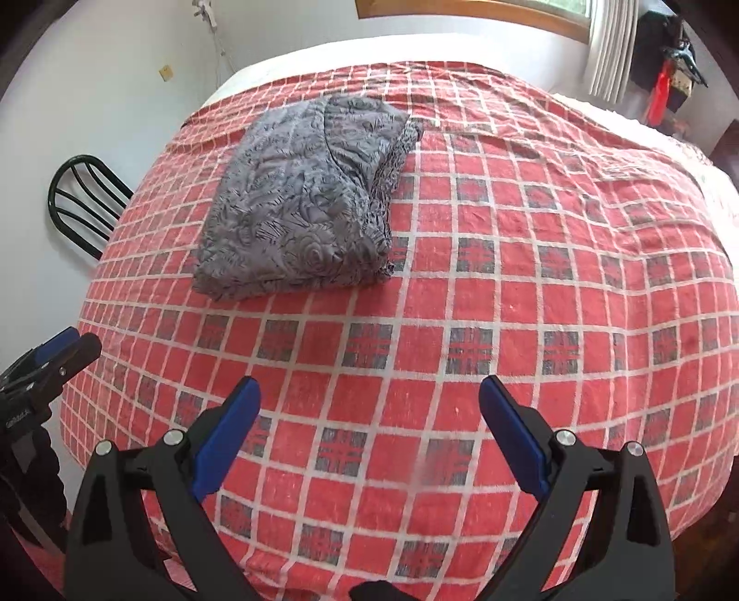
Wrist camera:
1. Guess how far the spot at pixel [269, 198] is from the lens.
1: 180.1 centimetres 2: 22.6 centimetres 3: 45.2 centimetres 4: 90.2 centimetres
2
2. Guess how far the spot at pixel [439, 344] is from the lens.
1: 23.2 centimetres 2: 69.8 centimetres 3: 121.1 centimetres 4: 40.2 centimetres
1
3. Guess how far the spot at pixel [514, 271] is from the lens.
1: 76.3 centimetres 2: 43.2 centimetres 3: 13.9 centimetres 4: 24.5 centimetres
4
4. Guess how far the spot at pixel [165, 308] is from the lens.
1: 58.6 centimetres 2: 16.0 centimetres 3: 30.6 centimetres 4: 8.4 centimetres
3
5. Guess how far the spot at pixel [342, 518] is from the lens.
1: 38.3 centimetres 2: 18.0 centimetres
2
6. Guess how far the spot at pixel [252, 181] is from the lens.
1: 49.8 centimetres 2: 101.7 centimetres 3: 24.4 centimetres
3
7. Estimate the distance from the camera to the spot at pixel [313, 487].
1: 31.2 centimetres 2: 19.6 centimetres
2
